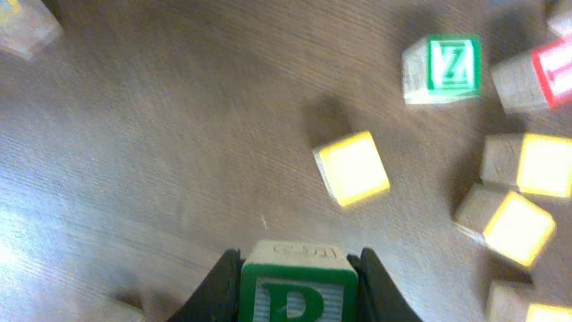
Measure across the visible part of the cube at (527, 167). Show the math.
True size ≈ 3.5 cm
Edge pixels: (525, 192), (532, 134)
Size in the image = √((532 − 525)² + (192 − 134)²) = 58 px
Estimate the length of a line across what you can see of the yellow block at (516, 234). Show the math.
True size ≈ 3.5 cm
Edge pixels: (503, 255), (535, 205)
Size in the image = √((535 − 503)² + (255 − 205)²) = 59 px
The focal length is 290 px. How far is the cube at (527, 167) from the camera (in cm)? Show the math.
Distance from the camera = focal length × true size / size in the image = 290 × 3.5 / 58 = 17.5 cm
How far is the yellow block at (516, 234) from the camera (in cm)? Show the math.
Distance from the camera = focal length × true size / size in the image = 290 × 3.5 / 59 = 17.2 cm
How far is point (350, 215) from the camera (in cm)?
19.5
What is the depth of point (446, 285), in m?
0.198
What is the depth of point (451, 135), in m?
0.196
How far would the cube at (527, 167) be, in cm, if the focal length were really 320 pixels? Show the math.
Distance from the camera = focal length × true size / size in the image = 320 × 3.5 / 58 = 19.3 cm
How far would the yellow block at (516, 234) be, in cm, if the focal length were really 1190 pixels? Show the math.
Distance from the camera = focal length × true size / size in the image = 1190 × 3.5 / 59 = 70.6 cm
